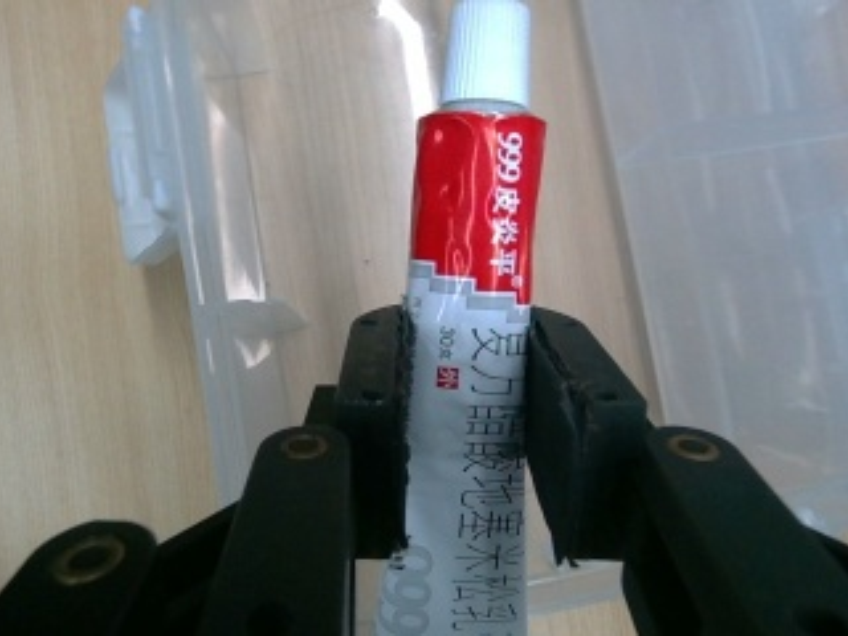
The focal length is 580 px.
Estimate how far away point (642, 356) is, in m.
0.272
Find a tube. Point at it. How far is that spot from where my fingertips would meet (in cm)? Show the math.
Where the fingertips would meet: pixel (458, 351), depth ≈ 11.2 cm
Tube: pixel (454, 579), depth ≈ 9.6 cm
Ahead = object depth − fingertip depth = 9.6 − 11.2 = -1.6 cm
Right of the fingertips ≈ -0.2 cm
Down from the fingertips ≈ 3.7 cm
Total distance = √(ahead² + right² + down²) = √((-1.6)² + (-0.2)² + 3.7²) = 4.0 cm
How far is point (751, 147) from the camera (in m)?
0.286
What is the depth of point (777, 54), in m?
0.292
